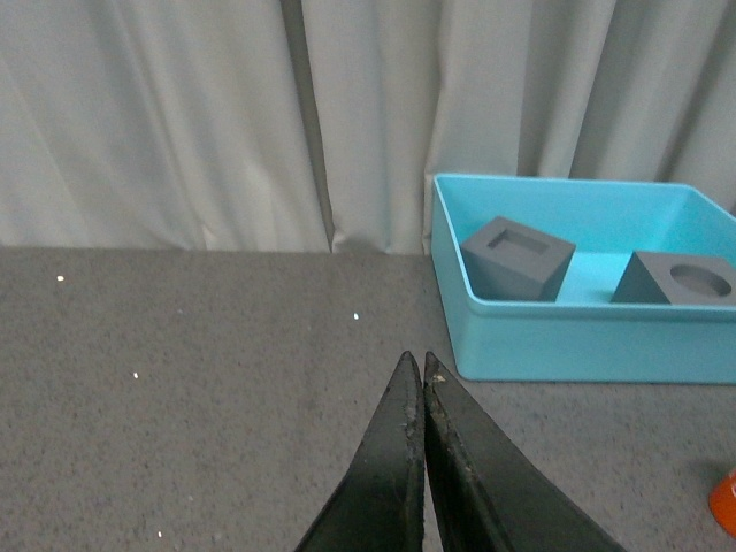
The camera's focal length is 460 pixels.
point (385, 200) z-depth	0.558 meters
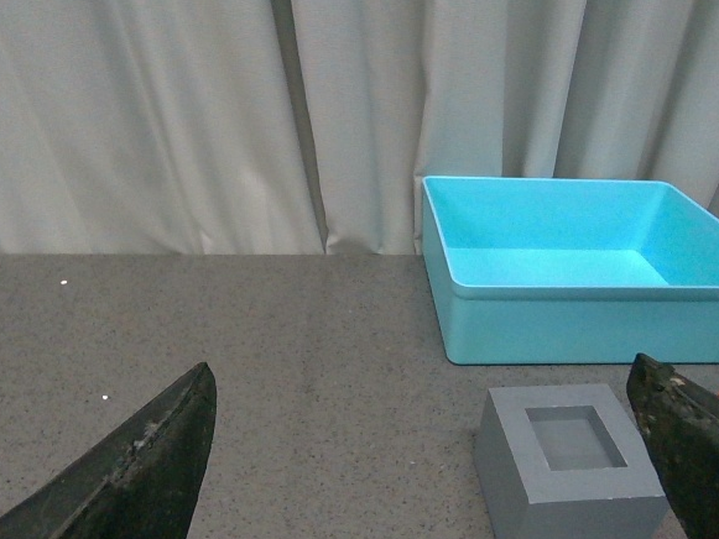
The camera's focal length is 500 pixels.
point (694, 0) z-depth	0.544 meters
